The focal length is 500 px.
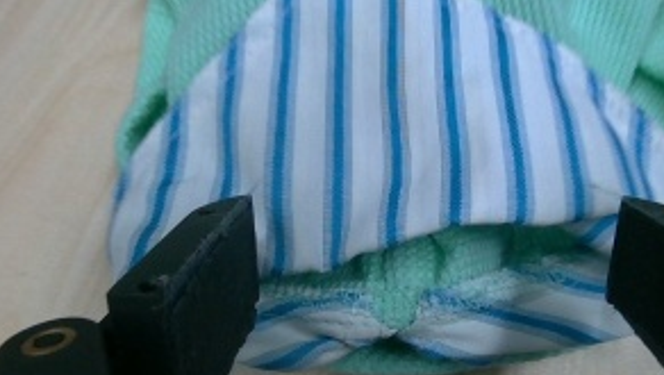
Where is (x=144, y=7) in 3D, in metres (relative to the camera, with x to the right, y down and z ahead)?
(-0.061, -0.059, 0.172)

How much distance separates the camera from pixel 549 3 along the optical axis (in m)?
0.131

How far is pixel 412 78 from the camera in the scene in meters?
0.119

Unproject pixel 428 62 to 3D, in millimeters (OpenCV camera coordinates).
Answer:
(24, -31, 120)

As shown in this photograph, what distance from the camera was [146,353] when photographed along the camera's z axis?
0.067m

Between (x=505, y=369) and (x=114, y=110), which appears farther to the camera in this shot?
(x=114, y=110)

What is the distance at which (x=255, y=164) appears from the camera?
0.110 m

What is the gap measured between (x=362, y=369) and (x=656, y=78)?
11.9 cm

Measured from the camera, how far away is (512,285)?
11.2cm

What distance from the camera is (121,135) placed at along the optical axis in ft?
0.494

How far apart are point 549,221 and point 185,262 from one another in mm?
77

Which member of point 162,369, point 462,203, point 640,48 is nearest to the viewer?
point 162,369

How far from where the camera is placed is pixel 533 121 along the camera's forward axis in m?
0.113

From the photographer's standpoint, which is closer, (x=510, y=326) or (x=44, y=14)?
(x=510, y=326)

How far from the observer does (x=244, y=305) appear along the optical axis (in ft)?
0.290

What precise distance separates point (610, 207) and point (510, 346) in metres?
0.042

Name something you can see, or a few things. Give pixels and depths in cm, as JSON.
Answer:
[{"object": "folded cloth", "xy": [421, 151], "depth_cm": 11.4}]

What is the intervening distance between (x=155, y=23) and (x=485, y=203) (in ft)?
0.386
